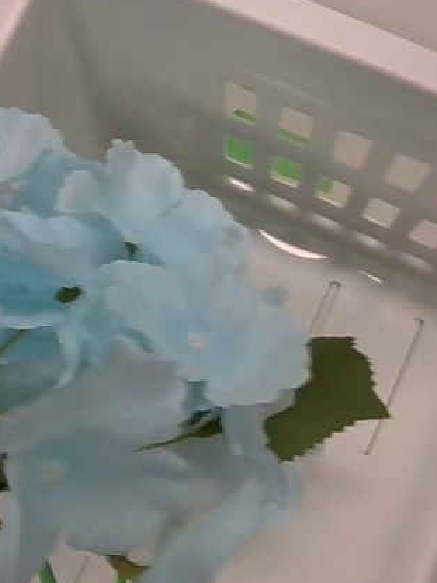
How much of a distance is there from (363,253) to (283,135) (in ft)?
0.264

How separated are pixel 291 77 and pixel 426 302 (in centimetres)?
13.7

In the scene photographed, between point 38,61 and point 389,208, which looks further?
point 389,208

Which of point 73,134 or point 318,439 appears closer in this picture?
point 318,439

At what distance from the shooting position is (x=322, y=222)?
0.940 feet

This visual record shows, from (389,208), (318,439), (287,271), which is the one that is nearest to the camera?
(318,439)

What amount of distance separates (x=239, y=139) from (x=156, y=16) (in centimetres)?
6.6

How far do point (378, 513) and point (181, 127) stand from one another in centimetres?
21.2

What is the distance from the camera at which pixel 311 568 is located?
0.260m

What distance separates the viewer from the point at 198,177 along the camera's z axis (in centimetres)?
29.7

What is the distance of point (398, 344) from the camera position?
27.7 centimetres

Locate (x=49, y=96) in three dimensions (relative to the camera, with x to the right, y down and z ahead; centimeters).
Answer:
(-6.9, -8.0, 24.0)

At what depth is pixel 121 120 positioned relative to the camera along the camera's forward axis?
0.281m

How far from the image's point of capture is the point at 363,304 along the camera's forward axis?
0.926 ft

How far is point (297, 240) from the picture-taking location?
290 mm

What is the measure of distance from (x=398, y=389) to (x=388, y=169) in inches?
4.40

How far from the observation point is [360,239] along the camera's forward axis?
0.934 ft

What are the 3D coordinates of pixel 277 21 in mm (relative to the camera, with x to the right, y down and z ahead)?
(20, -90, 191)

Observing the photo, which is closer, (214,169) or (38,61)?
(38,61)

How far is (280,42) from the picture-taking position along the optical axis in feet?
0.639

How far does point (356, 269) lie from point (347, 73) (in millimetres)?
115

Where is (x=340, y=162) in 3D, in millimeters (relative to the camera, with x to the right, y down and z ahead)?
(53, -55, 240)

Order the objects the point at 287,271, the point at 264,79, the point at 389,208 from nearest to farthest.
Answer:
the point at 264,79
the point at 389,208
the point at 287,271
